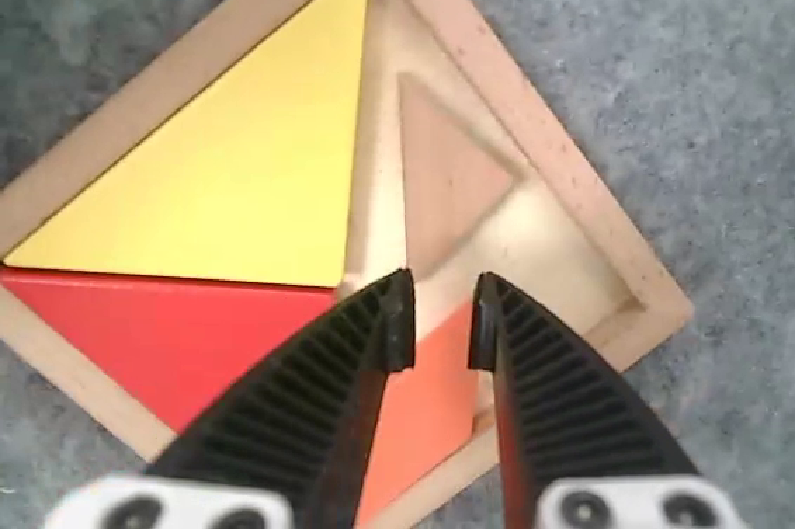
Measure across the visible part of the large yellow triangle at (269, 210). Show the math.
Real span: about 5.0 cm
Opposite edges: (182, 106), (333, 286)
Span in the image = sqrt((333 - 182)^2 + (286 - 106)^2) = 235 px
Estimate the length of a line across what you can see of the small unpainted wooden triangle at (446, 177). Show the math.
Real span: about 2.6 cm
Opposite edges: (403, 179), (512, 175)
Span in the image = sqrt((512 - 403)^2 + (179 - 175)^2) = 109 px
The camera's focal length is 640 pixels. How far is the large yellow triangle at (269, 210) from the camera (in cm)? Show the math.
Depth = focal length * real span / span in the image = 640 * 5.0 / 235 = 13.6 cm
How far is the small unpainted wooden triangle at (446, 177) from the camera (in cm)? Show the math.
Depth = focal length * real span / span in the image = 640 * 2.6 / 109 = 15.3 cm
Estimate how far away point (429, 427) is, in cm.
15.6
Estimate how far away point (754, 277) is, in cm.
16.6
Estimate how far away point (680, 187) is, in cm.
15.7
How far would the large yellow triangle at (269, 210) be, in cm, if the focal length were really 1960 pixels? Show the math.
Depth = focal length * real span / span in the image = 1960 * 5.0 / 235 = 41.7 cm
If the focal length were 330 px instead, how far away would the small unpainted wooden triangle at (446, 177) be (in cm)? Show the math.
Depth = focal length * real span / span in the image = 330 * 2.6 / 109 = 7.9 cm
